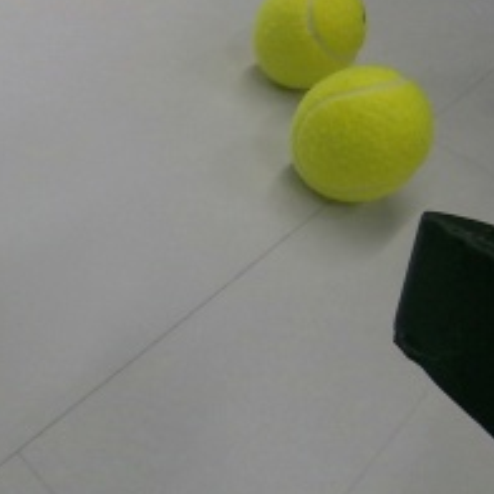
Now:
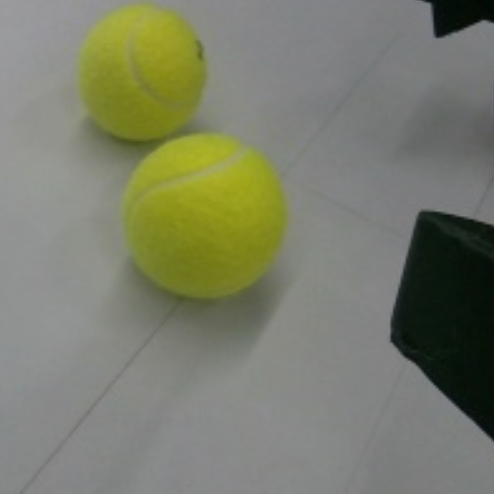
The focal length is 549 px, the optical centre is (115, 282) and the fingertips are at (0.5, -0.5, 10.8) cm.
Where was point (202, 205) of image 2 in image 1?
[370, 111]
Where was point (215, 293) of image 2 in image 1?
[361, 195]
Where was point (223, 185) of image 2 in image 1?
[389, 98]
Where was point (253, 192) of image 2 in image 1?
[411, 109]
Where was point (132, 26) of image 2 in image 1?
out of view
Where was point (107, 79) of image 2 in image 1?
[284, 27]
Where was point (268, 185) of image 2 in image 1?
[423, 107]
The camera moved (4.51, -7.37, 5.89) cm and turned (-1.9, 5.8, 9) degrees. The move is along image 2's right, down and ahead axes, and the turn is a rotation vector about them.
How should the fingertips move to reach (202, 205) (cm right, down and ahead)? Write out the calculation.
Match in image 1: (370, 111)
Lens distortion: small
With the camera's turn undone = (370, 111) rotated by (1.9, -5.8, -9) degrees = (278, 65)
Disparity in y = 65 - 205 = -140 px
Pixels from centre = 65 - 282 = -217 px
Depth = (focal length × move down - pixels from centre × move ahead) / disparity = (549 × (-7.37) - (-217) × 5.89) / (-140) = (-4046.13 - (-1278.13)) / (-140) = -2768 / (-140) = 19.8 cm
Right of the camera = (x - centre x) × depth / focal length = (202 - 115) × 19.8 / 549 = 3.1 cm
Down from the camera = (y - centre y) × depth / focal length = (205 - 282) × 19.8 / 549 = -2.8 cm
From the fingertips = (right, down, depth) - fingertips = (3.1, -2.8, 19.8) - (0.5, -0.5, 10.8) = (2.6, -2.3, 9.0) cm
Would closing now pinch that exact spot? no
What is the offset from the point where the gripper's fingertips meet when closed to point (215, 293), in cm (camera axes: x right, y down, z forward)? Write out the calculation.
Match in image 1: (361, 195)
Lens distortion: small
With the camera's turn undone = (361, 195) rotated by (1.9, -5.8, -9) degrees = (281, 148)
Disparity in y = 148 - 293 = -145 px
Pixels from centre = 148 - 282 = -134 px
Depth = (focal length × move down - pixels from centre × move ahead) / disparity = (549 × (-7.37) - (-134) × 5.89) / (-145) = (-4046.13 - (-789.26)) / (-145) = -3256.87 / (-145) = 22.5 cm
Right of the camera = (x - centre x) × depth / focal length = (215 - 115) × 22.5 / 549 = 4.1 cm
Down from the camera = (y - centre y) × depth / focal length = (293 - 282) × 22.5 / 549 = 0.5 cm
From the fingertips = (right, down, depth) - fingertips = (4.1, 0.5, 22.5) - (0.5, -0.5, 10.8) = (3.6, 1.0, 11.7) cm
Would closing now pinch that exact spot? no
